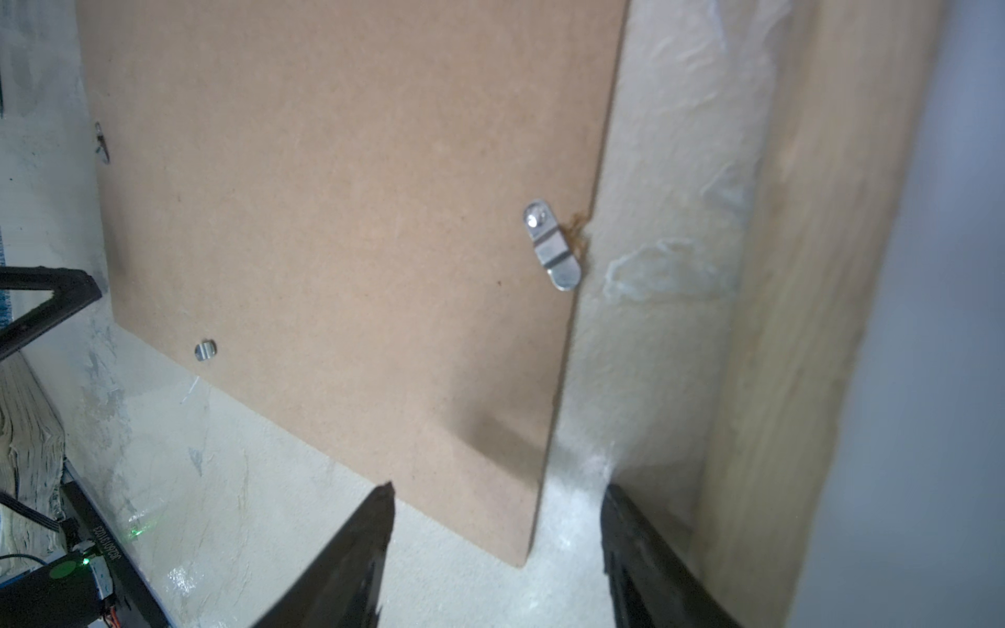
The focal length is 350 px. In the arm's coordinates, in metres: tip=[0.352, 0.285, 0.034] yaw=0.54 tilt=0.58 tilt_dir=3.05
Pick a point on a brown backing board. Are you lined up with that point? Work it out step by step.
Brown backing board: pixel (336, 145)
Spot straight below the gripper: (520, 476)
Offset right in the image ~ -0.066 m
Offset up in the image ~ 0.099 m
Image right, in the arm's axes = (cos(yaw), sin(yaw)) = (cos(0.54), sin(0.54)) = (0.858, 0.514)
Image up, in the arm's axes = (-sin(yaw), cos(yaw)) = (-0.514, 0.858)
Move = offset right * image right + offset up * image up = -0.066 * (0.858, 0.514) + 0.099 * (-0.514, 0.858) = (-0.108, 0.051) m
Target = tip + move = (0.352, 0.285) + (-0.108, 0.051) = (0.244, 0.336) m
Length of the move = sqrt((-0.108)**2 + 0.051**2) = 0.119 m
Lined up (within 0.02 m)? 0.119 >= 0.02, so no
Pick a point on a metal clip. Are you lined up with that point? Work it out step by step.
Metal clip: pixel (553, 251)
Spot straight below the gripper: (520, 476)
Offset right in the image ~ 0.010 m
Offset up in the image ~ 0.064 m
Image right, in the arm's axes = (cos(yaw), sin(yaw)) = (cos(0.54), sin(0.54)) = (0.858, 0.514)
Image up, in the arm's axes = (-sin(yaw), cos(yaw)) = (-0.514, 0.858)
Move = offset right * image right + offset up * image up = 0.010 * (0.858, 0.514) + 0.064 * (-0.514, 0.858) = (-0.024, 0.060) m
Target = tip + move = (0.352, 0.285) + (-0.024, 0.060) = (0.328, 0.345) m
Length of the move = sqrt((-0.024)**2 + 0.060**2) = 0.065 m
Lined up (within 0.02 m)? 0.065 >= 0.02, so no
